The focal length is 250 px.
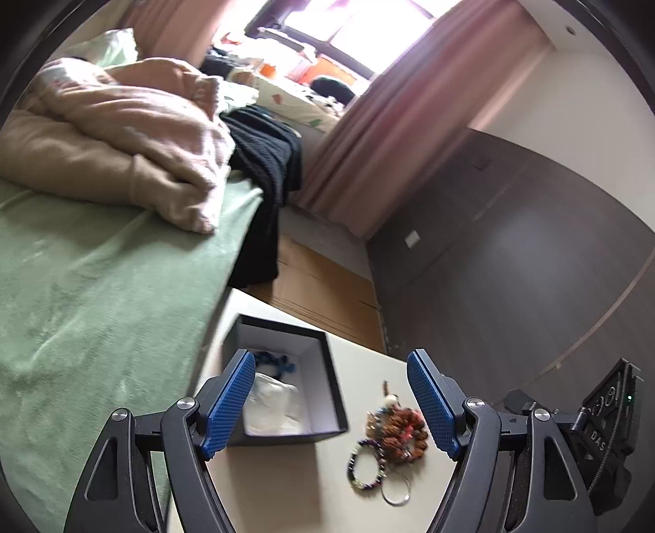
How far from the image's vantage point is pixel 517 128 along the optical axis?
864mm

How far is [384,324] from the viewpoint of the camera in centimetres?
124.3

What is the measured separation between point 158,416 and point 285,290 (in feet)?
3.200

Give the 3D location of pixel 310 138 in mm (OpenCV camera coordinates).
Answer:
(-117, -877, 1332)

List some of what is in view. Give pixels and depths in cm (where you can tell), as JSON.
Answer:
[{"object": "pink quilt", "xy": [122, 135]}, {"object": "thin metal ring", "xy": [395, 494]}, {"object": "brown bead bracelet", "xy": [403, 430]}, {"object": "dark bead bracelet", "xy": [364, 468]}, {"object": "white table", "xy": [286, 483], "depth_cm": 18.1}, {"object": "black open box", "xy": [286, 393], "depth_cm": 21.0}]

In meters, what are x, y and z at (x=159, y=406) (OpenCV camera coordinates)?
(-0.150, 0.107, 0.166)

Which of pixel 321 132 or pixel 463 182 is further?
pixel 321 132

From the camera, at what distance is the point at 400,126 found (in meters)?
1.215

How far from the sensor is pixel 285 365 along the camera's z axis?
0.272 meters

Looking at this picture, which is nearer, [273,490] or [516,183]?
[273,490]

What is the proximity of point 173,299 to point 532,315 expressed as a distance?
0.887m

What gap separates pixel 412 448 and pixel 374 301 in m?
1.108

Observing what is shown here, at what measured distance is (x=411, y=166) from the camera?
1.361m

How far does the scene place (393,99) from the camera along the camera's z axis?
1089mm

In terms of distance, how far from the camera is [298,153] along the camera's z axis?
99.3 centimetres

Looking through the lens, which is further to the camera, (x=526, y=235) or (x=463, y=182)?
(x=463, y=182)

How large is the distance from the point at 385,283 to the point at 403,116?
3.262ft

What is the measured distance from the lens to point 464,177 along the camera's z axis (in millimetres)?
1140
